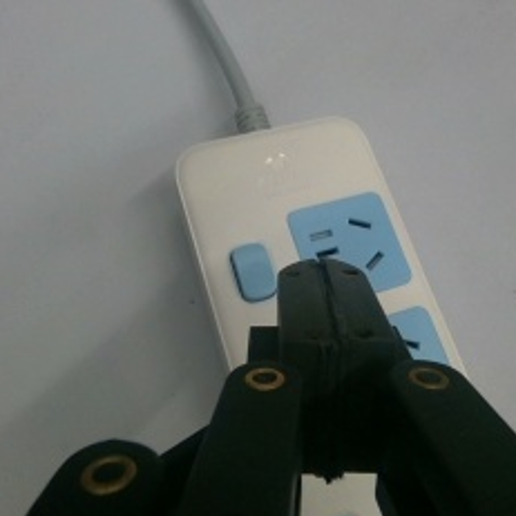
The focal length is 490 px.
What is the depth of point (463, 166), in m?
0.21
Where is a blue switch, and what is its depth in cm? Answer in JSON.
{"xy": [249, 271], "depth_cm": 15.3}
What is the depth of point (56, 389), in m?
0.16
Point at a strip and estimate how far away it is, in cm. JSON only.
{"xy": [291, 186], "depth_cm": 16.6}
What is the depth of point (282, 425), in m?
0.06
